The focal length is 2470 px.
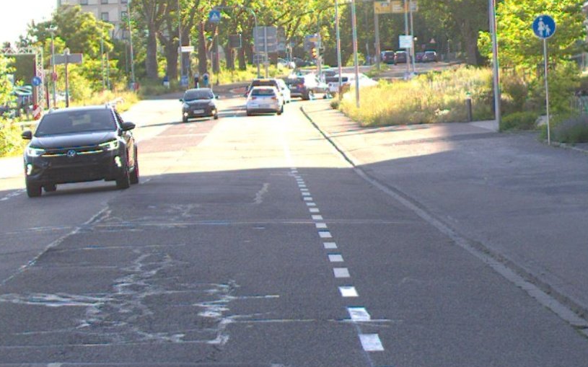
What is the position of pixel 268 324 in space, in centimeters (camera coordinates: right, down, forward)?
(-17, 91, 1620)

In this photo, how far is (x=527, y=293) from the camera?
18.3 metres

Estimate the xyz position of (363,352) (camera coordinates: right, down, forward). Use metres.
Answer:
(0.40, 0.97, 14.30)

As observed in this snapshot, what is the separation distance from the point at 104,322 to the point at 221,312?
897mm

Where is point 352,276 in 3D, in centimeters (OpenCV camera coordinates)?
(48, 75, 2021)

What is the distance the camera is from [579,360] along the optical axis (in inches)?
546

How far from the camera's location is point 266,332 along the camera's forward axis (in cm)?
1565

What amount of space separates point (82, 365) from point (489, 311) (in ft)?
12.9

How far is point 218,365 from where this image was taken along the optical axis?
13.6 meters

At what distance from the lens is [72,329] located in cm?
1595

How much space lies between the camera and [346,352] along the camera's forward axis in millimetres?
14328

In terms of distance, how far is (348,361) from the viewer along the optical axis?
1385 centimetres

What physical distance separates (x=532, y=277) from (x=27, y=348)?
19.3 feet

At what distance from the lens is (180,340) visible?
50.1 feet

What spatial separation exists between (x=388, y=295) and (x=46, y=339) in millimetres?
3562

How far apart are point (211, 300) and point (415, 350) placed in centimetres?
405

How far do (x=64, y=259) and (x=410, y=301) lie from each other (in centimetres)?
608

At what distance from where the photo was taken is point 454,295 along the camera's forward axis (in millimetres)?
18154
